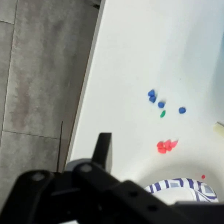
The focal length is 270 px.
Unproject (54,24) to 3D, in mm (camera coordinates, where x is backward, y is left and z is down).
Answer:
(-1077, 221, -341)

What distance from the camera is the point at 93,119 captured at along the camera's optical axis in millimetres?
320

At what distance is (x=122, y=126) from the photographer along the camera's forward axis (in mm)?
329

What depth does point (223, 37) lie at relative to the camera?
30.0cm

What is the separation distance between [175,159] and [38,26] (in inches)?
35.30

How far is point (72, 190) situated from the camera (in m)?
0.112

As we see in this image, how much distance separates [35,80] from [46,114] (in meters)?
0.162

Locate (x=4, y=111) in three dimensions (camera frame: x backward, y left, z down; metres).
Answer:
(-1.190, 0.461, -0.003)

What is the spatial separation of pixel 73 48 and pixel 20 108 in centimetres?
35.0

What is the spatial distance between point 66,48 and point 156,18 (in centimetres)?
88.1

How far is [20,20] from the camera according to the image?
1.057 m

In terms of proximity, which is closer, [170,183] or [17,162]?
[170,183]

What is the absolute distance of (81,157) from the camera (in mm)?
345

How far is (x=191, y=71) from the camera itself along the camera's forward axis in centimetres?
31.1

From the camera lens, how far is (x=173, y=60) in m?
0.304

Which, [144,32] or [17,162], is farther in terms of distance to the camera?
[17,162]

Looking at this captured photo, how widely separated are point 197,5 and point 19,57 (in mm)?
952

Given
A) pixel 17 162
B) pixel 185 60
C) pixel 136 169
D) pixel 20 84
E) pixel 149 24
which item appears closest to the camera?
pixel 149 24

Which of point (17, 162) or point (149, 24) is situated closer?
point (149, 24)

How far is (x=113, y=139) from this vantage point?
33.4 centimetres

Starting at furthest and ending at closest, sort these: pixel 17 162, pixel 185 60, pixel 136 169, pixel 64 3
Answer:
pixel 17 162, pixel 64 3, pixel 136 169, pixel 185 60

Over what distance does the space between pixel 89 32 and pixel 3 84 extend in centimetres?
41.3

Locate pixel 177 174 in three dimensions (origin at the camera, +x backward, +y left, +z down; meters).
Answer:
(-0.369, -0.092, 0.089)
